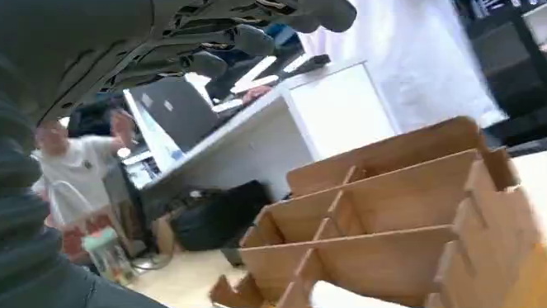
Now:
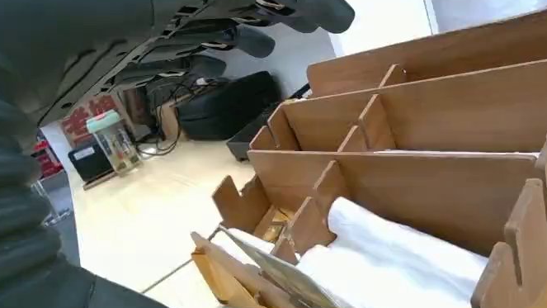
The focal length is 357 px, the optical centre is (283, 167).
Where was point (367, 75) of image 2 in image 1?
[335, 176]
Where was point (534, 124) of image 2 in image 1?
[460, 202]
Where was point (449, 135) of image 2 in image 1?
[402, 218]
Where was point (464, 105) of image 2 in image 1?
[407, 193]
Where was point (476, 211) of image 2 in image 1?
[426, 276]
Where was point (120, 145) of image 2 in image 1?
[116, 262]
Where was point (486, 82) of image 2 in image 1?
[419, 173]
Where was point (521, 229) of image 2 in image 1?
[448, 280]
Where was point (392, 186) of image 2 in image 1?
[360, 264]
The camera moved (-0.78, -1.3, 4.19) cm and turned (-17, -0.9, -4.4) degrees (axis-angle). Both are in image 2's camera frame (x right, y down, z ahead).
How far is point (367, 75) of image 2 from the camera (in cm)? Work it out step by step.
In image 1: (335, 176)
Lens distortion: small
Corrected for the turn = (335, 176) rotated by (17, 0.9, 4.4) degrees = (346, 72)
Shift in x = 346 - 367 = -21 px
Pixels from centre = 346 - 283 = 63 px
Depth = (focal length * move right - pixels from centre * move ahead) / shift = (357 * (-0.78) - 63 * 4.19) / (-21) = (-278.46 - 263.97) / (-21) = -542.43 / (-21) = 25.8 cm
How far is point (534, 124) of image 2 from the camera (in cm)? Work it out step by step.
In image 1: (460, 202)
Lens distortion: small
Corrected for the turn = (460, 202) rotated by (17, 0.9, 4.4) degrees = (470, 109)
Shift in x = 470 - 534 = -64 px
Pixels from centre = 470 - 283 = 187 px
Depth = (focal length * move right - pixels from centre * move ahead) / shift = (357 * (-0.78) - 187 * 4.19) / (-64) = (-278.46 - 783.53) / (-64) = -1061.99 / (-64) = 16.6 cm
